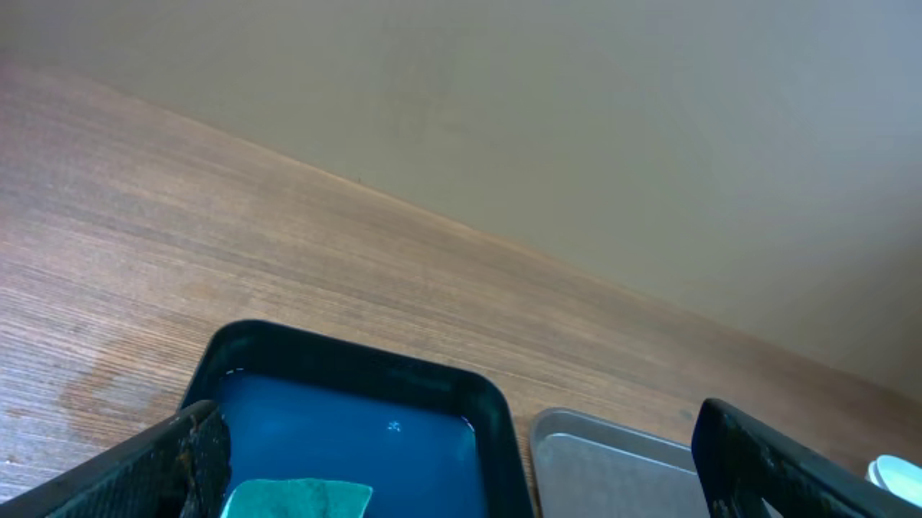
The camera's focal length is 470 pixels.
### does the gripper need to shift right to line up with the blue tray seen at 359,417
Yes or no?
no

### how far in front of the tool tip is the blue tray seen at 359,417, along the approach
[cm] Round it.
15

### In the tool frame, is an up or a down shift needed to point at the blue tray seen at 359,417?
down

